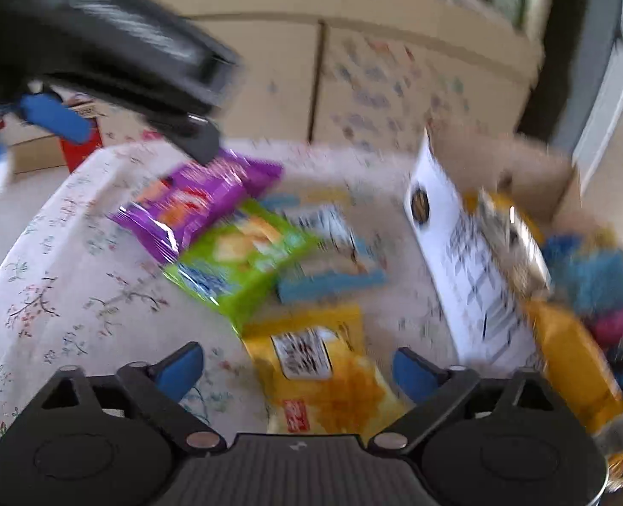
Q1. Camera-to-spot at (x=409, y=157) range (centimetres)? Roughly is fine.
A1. I'd say 36 cm.

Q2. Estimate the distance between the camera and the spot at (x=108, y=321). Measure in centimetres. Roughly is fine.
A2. Maybe 16 cm.

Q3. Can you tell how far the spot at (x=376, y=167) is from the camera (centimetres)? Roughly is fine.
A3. The spot at (x=376, y=167) sits about 33 cm away.

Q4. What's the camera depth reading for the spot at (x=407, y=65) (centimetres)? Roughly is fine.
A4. Roughly 28 cm from the viewpoint.

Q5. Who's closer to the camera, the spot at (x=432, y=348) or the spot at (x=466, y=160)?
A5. Should be the spot at (x=432, y=348).

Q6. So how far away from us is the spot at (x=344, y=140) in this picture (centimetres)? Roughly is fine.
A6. I'd say 35 cm.

